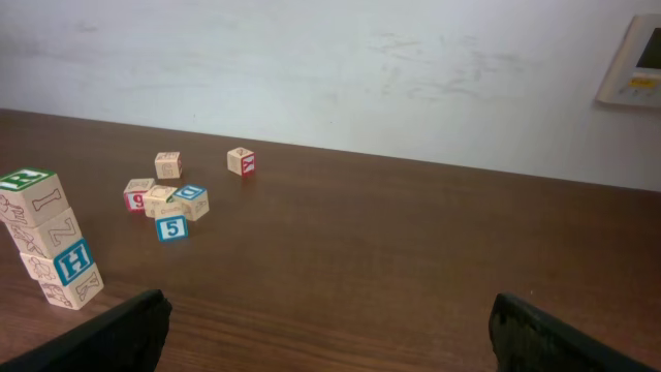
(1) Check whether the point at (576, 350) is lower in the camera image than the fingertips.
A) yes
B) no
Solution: A
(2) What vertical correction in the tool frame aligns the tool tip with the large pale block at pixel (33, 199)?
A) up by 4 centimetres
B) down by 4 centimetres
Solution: B
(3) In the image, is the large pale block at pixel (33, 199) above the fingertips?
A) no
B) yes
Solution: B
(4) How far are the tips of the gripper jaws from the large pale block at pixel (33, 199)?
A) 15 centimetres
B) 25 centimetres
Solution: B
